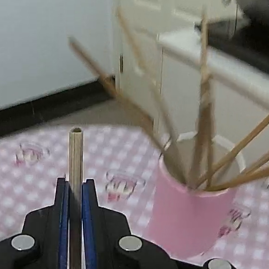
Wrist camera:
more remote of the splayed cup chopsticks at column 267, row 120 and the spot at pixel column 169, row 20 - the spot at pixel column 169, row 20
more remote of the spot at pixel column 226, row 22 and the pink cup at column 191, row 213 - the spot at pixel column 226, row 22
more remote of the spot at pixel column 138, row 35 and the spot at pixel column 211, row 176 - the spot at pixel column 138, row 35
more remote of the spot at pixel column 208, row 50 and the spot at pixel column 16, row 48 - the spot at pixel column 16, row 48
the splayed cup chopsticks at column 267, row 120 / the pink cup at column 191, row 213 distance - 107 mm
